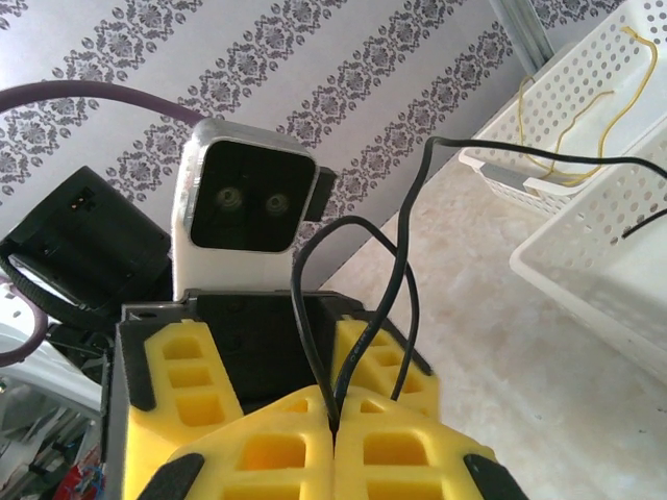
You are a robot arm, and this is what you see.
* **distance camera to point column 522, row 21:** 72.8 centimeters
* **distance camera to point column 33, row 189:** 60.7 centimeters
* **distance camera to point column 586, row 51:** 51.5 centimeters
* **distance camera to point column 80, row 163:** 61.5 centimeters
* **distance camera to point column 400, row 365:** 14.1 centimeters
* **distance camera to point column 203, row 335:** 12.6 centimeters
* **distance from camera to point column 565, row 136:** 54.1 centimeters
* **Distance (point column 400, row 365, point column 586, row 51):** 56.2 centimeters
